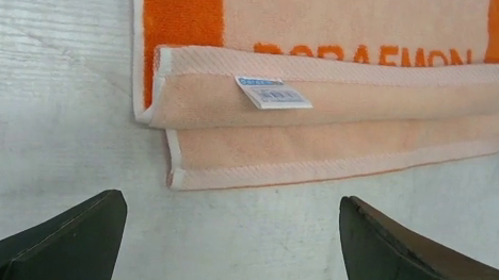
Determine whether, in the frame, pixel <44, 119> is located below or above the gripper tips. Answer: above
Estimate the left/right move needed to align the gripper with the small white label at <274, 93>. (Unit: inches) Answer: right: 0.8 inches
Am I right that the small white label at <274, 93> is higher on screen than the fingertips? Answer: yes
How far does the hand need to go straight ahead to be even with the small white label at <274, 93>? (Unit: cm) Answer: 10.5 centimetres
